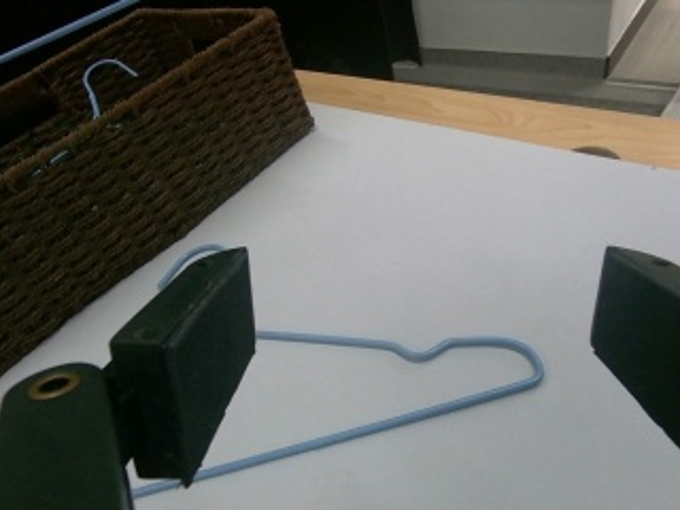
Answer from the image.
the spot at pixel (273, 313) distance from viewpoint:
33 cm
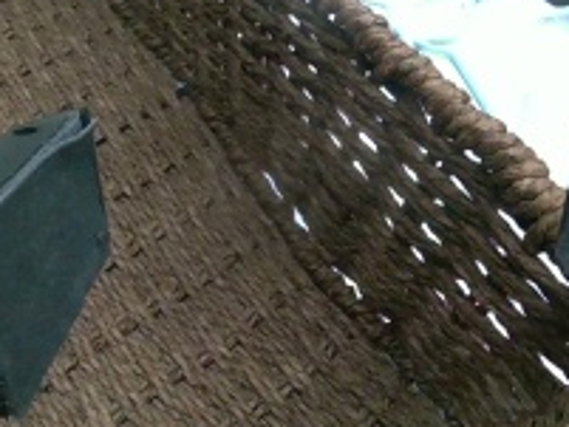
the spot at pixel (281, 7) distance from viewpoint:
17 cm
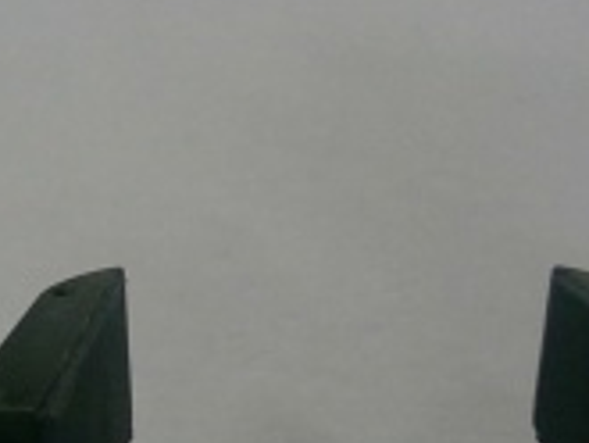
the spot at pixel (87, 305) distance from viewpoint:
9 cm
